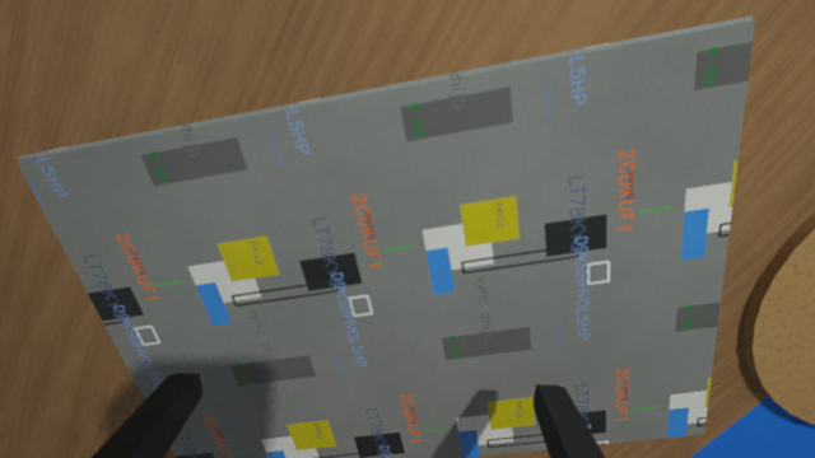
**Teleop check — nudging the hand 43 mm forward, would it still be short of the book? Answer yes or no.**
No

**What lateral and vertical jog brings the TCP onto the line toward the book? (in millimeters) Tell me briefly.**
15 mm to the right and 29 mm up.

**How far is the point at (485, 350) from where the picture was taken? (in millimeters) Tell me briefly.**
Roughly 122 mm from the viewpoint.

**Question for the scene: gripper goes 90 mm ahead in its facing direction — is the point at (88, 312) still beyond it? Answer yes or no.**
No

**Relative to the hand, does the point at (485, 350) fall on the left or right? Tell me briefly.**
Looks like right.

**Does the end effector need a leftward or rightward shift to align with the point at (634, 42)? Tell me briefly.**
Right, I think.

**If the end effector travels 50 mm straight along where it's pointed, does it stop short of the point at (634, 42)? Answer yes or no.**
No

